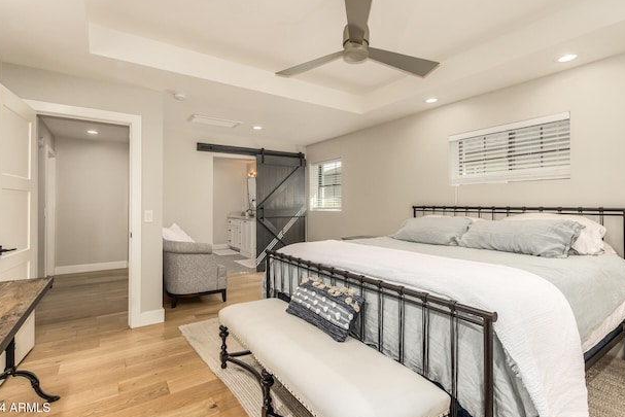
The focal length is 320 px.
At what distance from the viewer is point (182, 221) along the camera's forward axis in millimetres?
5278

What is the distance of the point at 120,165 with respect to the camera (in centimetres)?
613

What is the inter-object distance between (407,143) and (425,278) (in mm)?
3026

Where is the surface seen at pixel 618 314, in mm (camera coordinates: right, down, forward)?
(2082, 722, 2209)

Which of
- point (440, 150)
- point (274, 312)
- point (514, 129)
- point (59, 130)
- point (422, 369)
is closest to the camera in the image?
point (422, 369)

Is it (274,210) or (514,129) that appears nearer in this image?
(514,129)

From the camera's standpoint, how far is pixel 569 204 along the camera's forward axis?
2934 mm

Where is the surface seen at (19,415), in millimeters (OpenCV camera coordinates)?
(-1799, 1268, 1921)

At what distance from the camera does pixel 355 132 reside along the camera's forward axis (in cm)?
527

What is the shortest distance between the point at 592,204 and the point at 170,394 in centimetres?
367

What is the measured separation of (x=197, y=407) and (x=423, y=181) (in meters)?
3.48

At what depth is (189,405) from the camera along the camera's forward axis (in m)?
2.03

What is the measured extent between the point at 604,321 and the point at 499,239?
32.5 inches

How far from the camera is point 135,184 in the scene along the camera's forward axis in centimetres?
329

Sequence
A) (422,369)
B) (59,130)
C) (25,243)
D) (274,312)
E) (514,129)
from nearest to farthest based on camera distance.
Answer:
(422,369) → (274,312) → (25,243) → (514,129) → (59,130)

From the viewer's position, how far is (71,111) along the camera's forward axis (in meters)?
2.96

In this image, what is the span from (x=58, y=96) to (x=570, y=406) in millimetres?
4297

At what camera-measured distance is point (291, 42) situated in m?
2.93

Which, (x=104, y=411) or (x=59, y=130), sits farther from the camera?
(x=59, y=130)

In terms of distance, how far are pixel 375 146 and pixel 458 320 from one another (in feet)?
12.1

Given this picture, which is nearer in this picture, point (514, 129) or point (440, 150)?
point (514, 129)

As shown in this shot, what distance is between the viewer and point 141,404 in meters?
2.03

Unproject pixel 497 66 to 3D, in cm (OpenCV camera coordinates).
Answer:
(167, -128, 290)
